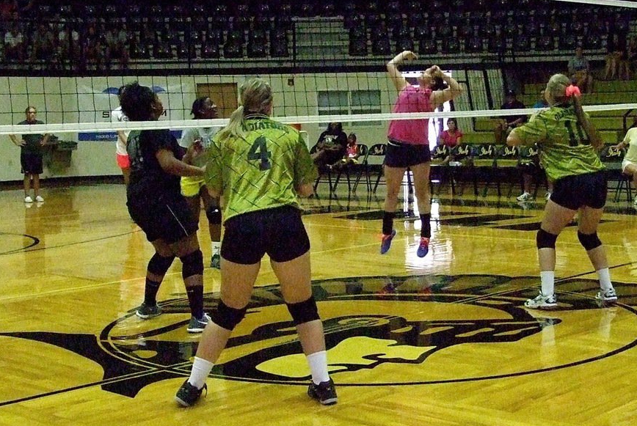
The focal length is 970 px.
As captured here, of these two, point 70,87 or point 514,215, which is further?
point 70,87

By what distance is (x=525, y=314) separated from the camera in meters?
7.08

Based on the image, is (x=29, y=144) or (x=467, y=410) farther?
(x=29, y=144)

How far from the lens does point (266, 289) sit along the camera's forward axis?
8423 millimetres

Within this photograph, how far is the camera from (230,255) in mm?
4840

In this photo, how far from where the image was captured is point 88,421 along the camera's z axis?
15.8 ft

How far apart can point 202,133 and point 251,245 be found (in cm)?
437

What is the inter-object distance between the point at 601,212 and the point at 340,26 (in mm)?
14547

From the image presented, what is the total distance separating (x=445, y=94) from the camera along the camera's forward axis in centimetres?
807

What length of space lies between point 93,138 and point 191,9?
5.03 meters

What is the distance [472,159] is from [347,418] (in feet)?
42.9

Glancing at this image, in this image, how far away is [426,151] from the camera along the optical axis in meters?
8.73

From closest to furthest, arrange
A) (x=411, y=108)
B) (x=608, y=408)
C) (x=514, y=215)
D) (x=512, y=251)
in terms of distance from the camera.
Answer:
(x=608, y=408), (x=411, y=108), (x=512, y=251), (x=514, y=215)

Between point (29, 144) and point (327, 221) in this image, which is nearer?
point (327, 221)

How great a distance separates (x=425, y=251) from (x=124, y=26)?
1356 centimetres

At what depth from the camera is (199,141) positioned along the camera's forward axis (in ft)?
21.8

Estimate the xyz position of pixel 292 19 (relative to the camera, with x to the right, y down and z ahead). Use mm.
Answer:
(-581, -4314, 21571)

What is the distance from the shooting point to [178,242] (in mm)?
6648

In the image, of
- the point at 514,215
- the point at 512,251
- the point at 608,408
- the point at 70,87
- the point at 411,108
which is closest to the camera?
the point at 608,408

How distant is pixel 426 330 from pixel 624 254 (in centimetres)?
399

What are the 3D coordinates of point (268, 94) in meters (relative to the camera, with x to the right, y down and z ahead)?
(-0.25, -0.61, 4.99)

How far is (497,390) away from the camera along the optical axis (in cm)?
513

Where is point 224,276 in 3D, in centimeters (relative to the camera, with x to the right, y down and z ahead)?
(-47, 32, 492)
